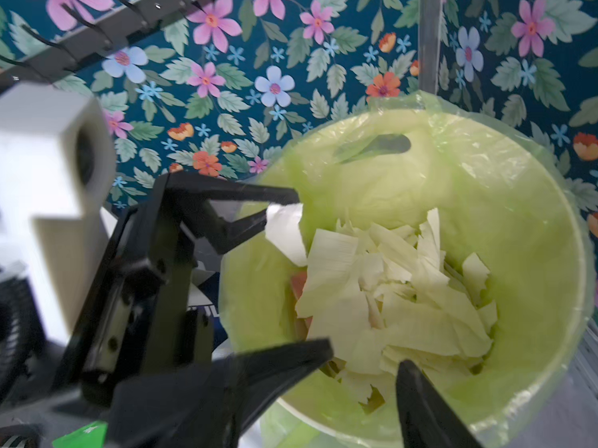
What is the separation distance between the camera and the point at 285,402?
6.55 inches

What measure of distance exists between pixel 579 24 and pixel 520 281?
280mm

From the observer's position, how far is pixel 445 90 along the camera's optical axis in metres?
0.592

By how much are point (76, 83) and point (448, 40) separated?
75.6 centimetres

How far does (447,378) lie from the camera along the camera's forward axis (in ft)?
0.895

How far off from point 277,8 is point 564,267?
0.560 metres

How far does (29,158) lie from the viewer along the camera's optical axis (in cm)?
7.4

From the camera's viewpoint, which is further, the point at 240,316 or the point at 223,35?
the point at 223,35

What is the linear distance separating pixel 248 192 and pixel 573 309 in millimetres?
193

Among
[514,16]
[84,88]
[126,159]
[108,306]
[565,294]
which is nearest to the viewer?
[108,306]

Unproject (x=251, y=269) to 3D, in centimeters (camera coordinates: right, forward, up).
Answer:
(-4.4, 26.1, -4.0)

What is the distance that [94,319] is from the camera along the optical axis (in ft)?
0.384

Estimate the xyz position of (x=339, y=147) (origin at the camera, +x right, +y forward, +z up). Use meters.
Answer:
(0.045, 0.286, 0.077)

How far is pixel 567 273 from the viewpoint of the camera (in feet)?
0.520

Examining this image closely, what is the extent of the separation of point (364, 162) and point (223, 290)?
20.2 cm

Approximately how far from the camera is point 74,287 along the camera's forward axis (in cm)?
11.1

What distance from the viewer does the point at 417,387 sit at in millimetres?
79

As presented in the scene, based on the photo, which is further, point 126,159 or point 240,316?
point 126,159

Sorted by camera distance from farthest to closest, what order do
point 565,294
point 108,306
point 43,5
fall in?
point 43,5, point 565,294, point 108,306

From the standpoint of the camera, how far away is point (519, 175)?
0.623 feet

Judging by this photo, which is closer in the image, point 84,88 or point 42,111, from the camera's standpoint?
point 42,111

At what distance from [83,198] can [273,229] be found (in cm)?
11.2

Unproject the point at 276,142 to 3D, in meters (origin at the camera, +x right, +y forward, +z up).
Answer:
(-0.057, 0.731, 0.208)
